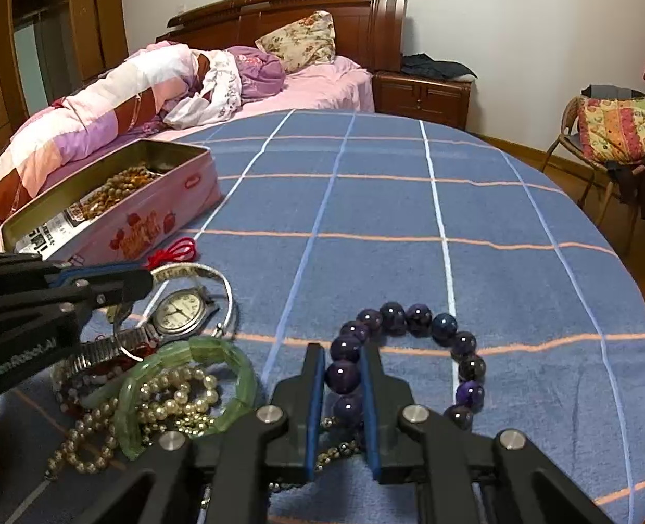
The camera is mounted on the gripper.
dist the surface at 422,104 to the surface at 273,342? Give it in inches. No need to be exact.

roughly 67 in

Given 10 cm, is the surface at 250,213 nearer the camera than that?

No.

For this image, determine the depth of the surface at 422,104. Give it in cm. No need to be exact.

150 cm or so.

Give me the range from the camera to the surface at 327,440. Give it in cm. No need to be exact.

12 cm from the camera.

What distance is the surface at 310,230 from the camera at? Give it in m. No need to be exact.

Somewhere near 0.23 m.

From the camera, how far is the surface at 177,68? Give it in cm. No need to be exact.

The camera is 91 cm from the surface at 177,68.

